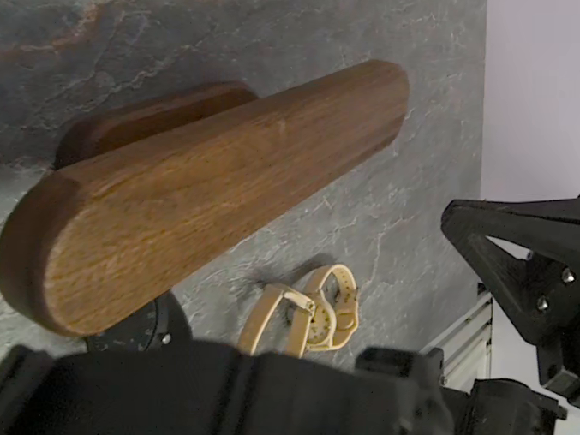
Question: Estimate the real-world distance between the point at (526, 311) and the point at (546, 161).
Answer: I get 0.551 m.

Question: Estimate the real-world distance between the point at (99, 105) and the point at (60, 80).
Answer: I get 0.022 m.

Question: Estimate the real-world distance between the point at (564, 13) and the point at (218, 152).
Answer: I get 0.672 m.

